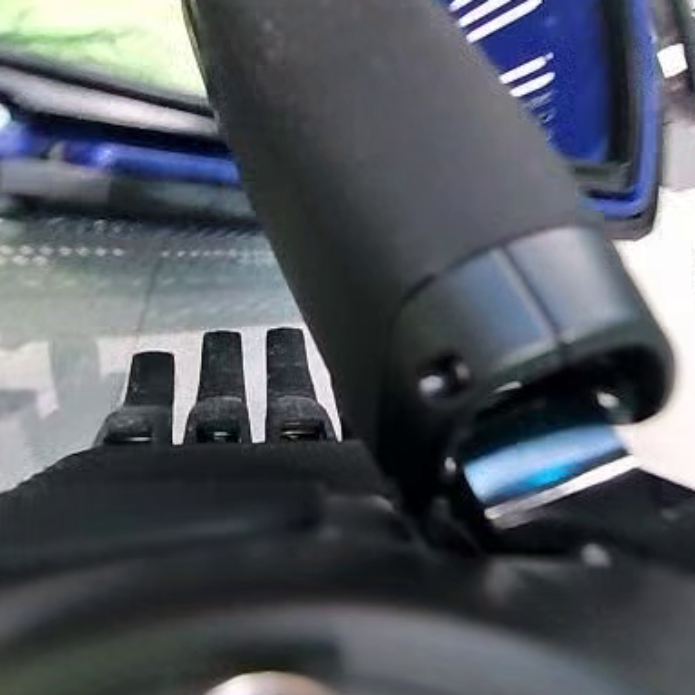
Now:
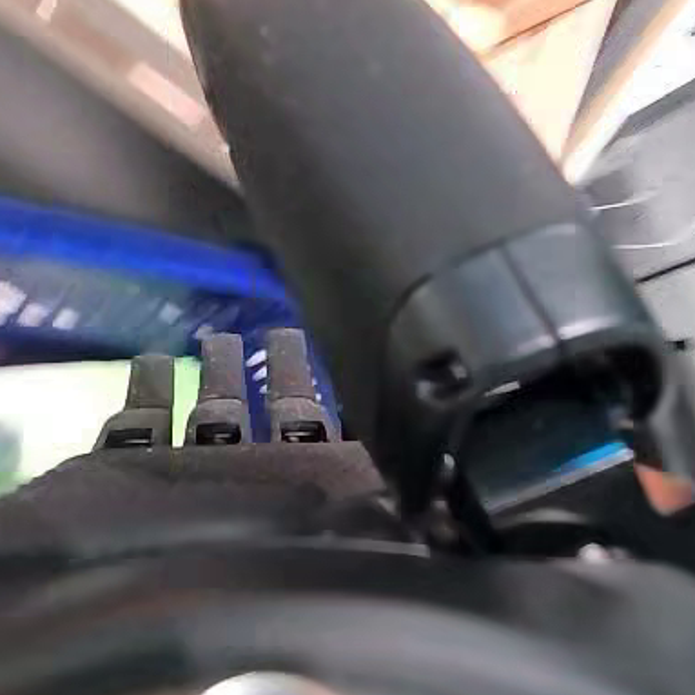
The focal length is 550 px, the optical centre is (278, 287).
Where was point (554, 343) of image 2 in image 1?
on the gripper
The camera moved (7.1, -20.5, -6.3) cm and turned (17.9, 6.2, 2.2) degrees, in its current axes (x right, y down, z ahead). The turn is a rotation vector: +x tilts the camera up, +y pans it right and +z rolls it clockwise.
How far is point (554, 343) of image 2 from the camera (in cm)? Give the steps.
Same point in image 1: it moves with the camera, so can't triangulate
Estimated depth: about 5.2 cm
